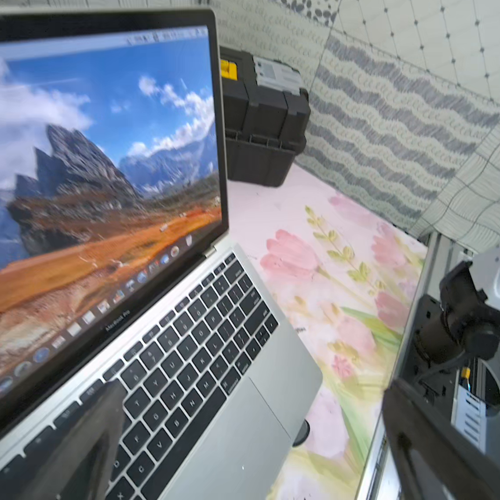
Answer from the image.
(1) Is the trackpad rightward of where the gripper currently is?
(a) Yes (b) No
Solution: (b)
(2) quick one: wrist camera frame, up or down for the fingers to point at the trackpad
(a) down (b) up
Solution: (a)
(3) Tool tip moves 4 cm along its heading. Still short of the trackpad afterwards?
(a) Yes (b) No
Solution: (a)
